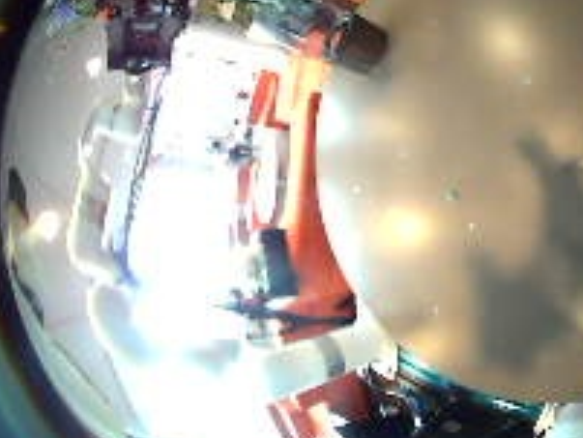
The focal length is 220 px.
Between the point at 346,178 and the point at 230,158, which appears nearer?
the point at 346,178

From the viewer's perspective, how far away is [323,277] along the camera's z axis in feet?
4.05

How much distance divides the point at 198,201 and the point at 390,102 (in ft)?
17.99

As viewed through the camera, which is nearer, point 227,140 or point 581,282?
point 581,282

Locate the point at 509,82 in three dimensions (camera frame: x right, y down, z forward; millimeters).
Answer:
(219, -148, 120)

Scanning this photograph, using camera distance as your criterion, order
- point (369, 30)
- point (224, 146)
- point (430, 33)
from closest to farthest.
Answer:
point (430, 33)
point (369, 30)
point (224, 146)

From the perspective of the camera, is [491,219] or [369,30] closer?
[491,219]

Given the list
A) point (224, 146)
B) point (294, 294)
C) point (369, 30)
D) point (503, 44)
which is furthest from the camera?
point (224, 146)

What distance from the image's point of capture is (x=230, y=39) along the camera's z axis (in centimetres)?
244.0

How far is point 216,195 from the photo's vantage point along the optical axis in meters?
5.37

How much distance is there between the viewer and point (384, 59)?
0.32 m

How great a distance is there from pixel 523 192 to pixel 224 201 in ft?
18.46

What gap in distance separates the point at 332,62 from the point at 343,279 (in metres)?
1.17

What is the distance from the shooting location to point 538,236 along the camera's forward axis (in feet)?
0.39

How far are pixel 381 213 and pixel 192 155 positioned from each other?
5.40m

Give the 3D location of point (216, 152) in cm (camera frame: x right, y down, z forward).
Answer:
(-180.8, -143.0, 510.7)

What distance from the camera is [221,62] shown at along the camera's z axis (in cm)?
468.7

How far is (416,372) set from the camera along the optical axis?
1.198 feet

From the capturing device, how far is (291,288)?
1.12m

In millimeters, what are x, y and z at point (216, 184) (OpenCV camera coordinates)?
(-1791, -745, 5302)

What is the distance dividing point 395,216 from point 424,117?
0.527 ft

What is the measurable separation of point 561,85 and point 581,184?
0.348 ft

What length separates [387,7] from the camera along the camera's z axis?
0.31 m
